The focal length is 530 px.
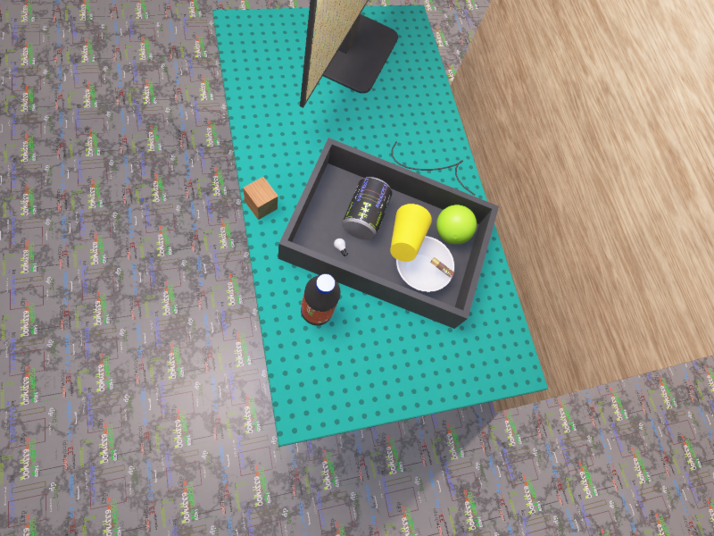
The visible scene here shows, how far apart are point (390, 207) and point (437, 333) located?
28.6 cm

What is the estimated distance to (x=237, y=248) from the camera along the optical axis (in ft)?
5.894

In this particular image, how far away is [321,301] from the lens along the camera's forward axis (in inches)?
35.40

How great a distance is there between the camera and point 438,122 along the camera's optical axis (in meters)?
1.235

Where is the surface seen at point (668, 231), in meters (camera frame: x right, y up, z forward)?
(0.563, 0.065, 0.950)

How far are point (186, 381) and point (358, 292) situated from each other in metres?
0.828

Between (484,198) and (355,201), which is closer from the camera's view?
(355,201)

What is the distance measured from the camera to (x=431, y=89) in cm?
126.8

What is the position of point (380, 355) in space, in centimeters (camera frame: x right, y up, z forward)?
(4.5, -16.9, 101.0)

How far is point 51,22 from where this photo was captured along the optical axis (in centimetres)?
200.1

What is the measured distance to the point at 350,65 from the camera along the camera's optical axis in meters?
1.241

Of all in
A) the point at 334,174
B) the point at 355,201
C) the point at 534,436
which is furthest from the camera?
the point at 534,436

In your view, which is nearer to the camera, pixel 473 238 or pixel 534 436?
pixel 473 238

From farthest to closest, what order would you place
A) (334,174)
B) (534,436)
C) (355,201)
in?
(534,436) → (334,174) → (355,201)

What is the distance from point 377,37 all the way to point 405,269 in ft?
1.983

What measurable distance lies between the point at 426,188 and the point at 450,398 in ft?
1.402

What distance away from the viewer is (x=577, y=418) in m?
1.777

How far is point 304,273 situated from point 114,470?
0.929 m

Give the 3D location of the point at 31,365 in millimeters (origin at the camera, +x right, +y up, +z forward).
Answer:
(-964, -289, 1558)

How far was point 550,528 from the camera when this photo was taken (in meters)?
1.634

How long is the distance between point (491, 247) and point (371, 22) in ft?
2.094

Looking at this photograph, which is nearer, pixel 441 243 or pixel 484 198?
pixel 441 243

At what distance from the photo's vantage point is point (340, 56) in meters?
1.246
